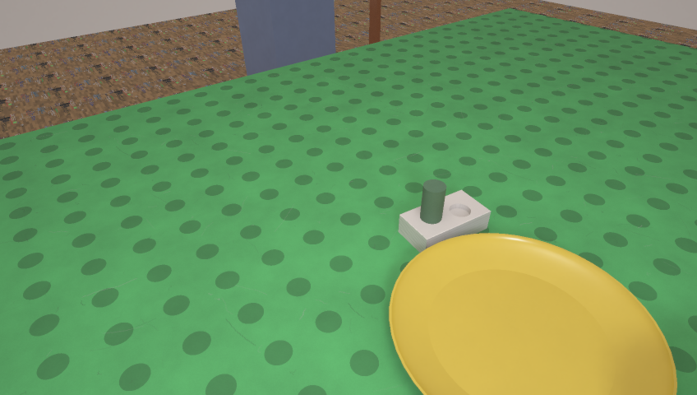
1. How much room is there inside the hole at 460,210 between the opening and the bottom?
approx. 0.6 centimeters
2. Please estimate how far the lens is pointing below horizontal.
approx. 37 deg
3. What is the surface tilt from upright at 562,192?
approx. 90 deg
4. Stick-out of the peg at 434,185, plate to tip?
approx. 3.6 centimeters
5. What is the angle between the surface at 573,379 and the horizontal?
approx. 0 deg
